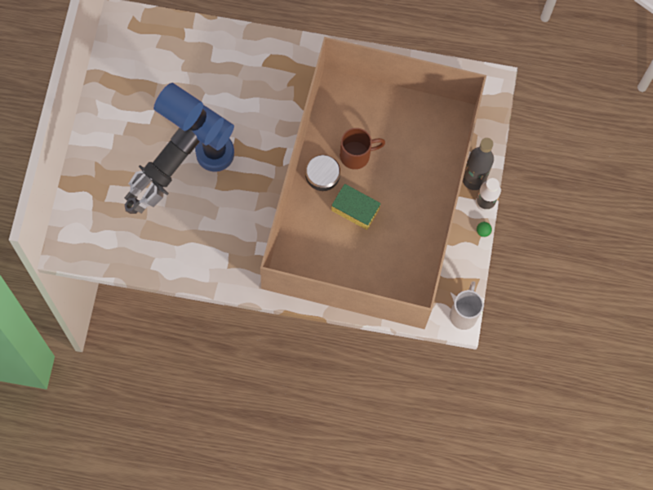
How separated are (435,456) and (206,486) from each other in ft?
2.17

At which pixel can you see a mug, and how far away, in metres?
(466, 309), 3.342 metres

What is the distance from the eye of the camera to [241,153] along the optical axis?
3.45 metres

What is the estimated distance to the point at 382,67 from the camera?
3438 mm

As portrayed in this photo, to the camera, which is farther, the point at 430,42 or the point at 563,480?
the point at 430,42

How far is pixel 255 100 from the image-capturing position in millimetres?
3496

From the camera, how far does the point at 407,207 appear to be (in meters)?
3.42

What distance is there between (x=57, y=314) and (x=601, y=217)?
1.67 metres

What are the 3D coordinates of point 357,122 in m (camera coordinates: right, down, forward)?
(0.078, -0.303, 3.483)

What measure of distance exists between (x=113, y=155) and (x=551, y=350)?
148.1cm

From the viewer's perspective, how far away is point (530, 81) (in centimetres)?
441.5

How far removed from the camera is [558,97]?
4.40 meters

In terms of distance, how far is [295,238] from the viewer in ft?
11.11

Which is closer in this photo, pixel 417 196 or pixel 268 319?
pixel 417 196

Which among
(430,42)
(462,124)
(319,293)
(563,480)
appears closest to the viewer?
(319,293)

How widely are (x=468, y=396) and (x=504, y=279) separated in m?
0.38

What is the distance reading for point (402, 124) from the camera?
348.5 centimetres

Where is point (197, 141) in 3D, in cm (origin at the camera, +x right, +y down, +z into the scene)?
(-28.3, -22.6, 307.7)
